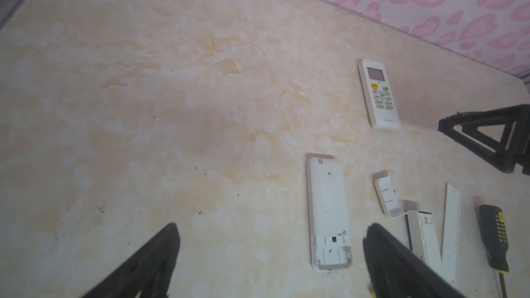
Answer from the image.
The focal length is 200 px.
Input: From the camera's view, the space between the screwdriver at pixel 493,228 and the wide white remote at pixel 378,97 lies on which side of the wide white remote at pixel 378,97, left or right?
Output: right
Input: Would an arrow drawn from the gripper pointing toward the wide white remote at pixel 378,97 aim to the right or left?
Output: right
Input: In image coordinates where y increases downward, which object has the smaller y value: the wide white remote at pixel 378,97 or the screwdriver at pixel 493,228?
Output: the wide white remote
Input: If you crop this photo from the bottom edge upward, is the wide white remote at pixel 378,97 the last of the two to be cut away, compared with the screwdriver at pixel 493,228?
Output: yes
